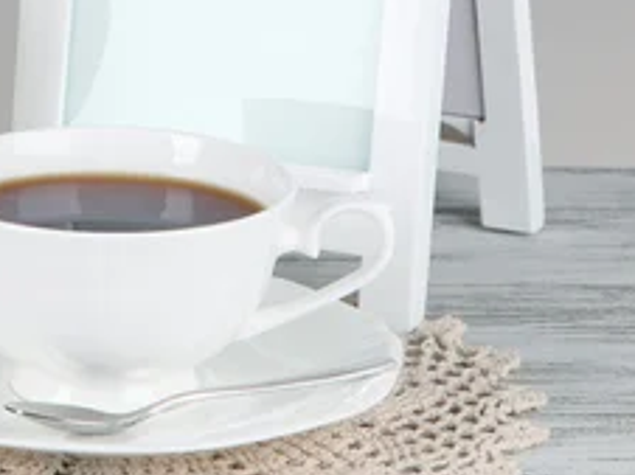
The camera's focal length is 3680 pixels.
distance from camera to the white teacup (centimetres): 92.0
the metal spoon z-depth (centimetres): 93.7
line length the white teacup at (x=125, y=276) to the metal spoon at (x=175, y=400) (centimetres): 4.0
